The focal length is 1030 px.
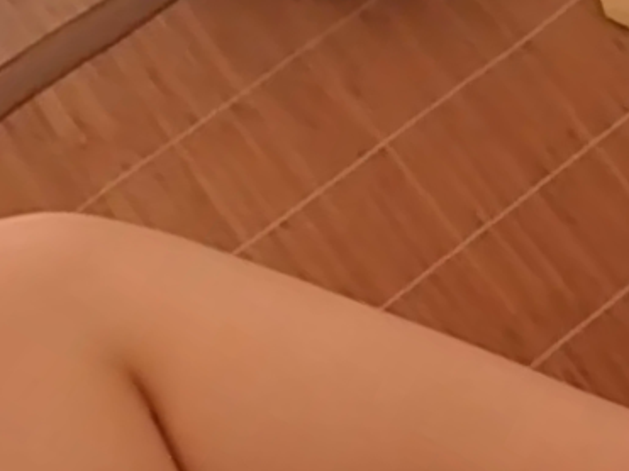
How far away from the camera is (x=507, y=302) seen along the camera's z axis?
20.88 inches

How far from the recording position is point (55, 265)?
41.9cm

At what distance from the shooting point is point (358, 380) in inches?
17.13

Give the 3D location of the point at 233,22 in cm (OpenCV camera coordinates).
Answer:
(-4.3, -11.9, 59.7)

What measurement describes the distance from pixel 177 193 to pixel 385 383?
0.636 ft

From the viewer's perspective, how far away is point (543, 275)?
1.744ft

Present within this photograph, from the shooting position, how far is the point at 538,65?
1.821 feet

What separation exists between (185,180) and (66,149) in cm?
6.7

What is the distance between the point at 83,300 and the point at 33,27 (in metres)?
0.26

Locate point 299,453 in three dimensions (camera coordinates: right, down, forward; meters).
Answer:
(-0.005, 0.088, 0.427)

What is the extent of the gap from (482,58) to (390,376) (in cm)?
20.9

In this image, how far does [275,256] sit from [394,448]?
0.16 meters

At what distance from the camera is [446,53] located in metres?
0.56

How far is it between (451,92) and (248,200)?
12.4cm

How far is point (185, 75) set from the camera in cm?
59.4

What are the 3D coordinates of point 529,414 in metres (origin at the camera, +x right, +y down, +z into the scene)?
(0.092, 0.077, 0.436)

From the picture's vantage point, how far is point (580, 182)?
0.54 metres

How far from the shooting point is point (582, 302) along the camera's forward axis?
0.53 meters
